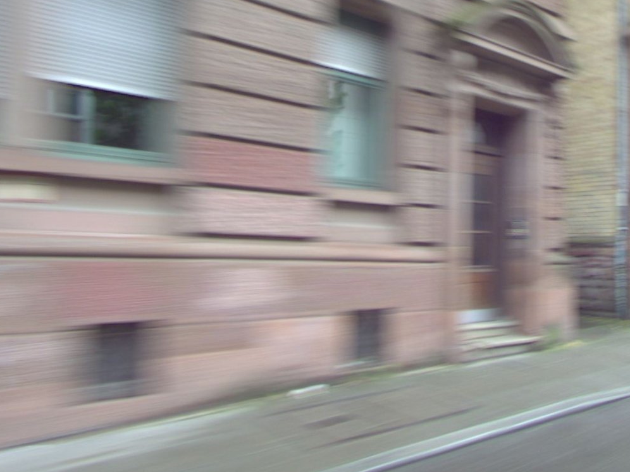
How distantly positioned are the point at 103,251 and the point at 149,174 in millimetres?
714

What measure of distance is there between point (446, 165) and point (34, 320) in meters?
4.35

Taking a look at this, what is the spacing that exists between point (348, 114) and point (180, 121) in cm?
235

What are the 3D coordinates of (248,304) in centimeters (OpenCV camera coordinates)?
(-56, 57, 554)

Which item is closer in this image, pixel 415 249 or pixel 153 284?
pixel 153 284

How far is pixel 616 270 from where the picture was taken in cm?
1067

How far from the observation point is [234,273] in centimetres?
546

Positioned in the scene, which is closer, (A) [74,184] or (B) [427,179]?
(A) [74,184]

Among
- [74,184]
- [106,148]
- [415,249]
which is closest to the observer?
[74,184]

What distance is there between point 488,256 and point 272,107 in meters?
3.77

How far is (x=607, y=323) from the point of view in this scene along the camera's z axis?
9.77 metres

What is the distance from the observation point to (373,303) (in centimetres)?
631

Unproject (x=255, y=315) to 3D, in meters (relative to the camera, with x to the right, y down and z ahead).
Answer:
(-0.51, 0.67, 5.58)

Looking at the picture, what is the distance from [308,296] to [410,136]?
2.11 m

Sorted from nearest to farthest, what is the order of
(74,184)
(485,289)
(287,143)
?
1. (74,184)
2. (287,143)
3. (485,289)

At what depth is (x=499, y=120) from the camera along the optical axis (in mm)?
8184

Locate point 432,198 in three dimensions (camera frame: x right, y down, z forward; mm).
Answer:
(1322, -408, 6936)

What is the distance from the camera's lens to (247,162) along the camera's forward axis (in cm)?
562

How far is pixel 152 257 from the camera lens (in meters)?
5.10

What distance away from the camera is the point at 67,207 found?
488cm

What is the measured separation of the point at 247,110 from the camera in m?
5.65

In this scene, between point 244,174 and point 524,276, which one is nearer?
point 244,174

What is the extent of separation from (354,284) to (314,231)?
0.67 meters
